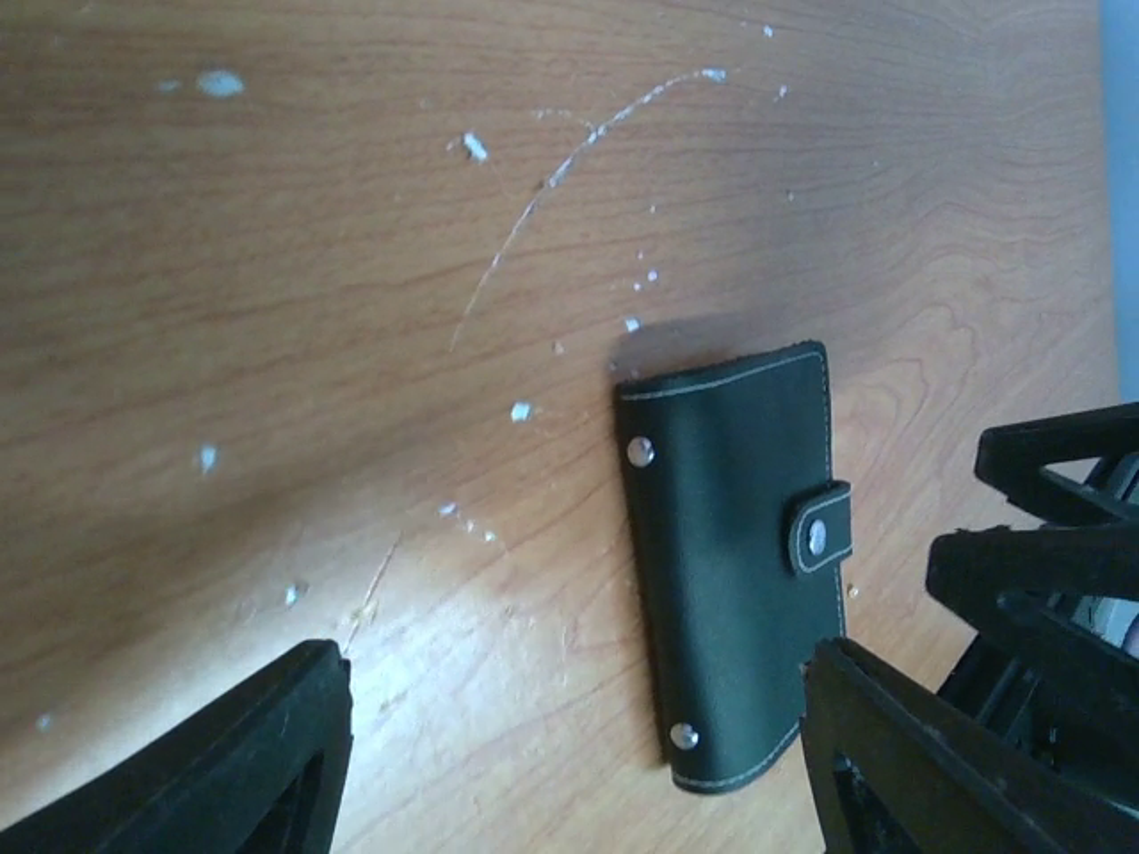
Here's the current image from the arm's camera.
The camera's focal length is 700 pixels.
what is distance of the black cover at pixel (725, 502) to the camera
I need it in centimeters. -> Seen from the camera, the black cover at pixel (725, 502) lies at a depth of 17.2 cm.
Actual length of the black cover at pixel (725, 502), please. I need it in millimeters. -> The span of the black cover at pixel (725, 502) along its longest direction is 107 mm.
